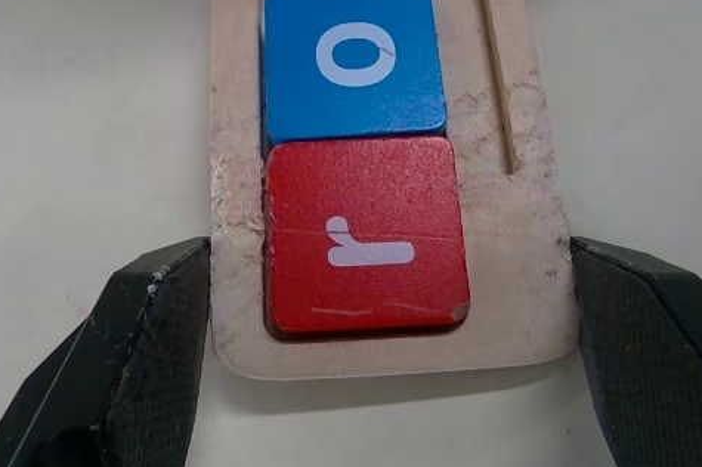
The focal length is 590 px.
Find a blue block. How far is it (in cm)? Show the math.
Location: (351, 50)
Edges: (264, 68), (438, 55)
Span in pixels = sqrt((438 - 264)^2 + (68 - 55)^2) = 174 px
Physical span: about 3.1 cm
Distance from the camera = focal length * physical span / span in pixels = 590 * 3.1 / 174 = 10.5 cm
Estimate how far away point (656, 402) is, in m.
0.074
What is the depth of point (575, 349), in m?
0.094
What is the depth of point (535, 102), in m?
0.108
